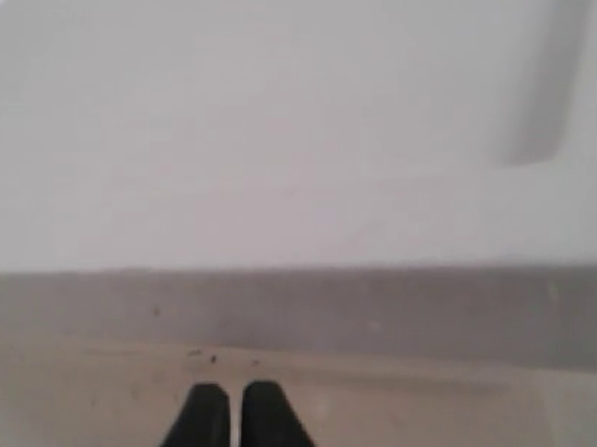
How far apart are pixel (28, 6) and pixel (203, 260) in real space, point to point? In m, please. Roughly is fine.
0.33 metres.

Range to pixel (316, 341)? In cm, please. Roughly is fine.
10 centimetres.

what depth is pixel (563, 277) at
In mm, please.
81 millimetres.

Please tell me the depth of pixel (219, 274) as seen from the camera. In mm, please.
102 millimetres.

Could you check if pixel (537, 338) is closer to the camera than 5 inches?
Yes.

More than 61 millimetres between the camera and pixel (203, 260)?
Yes.

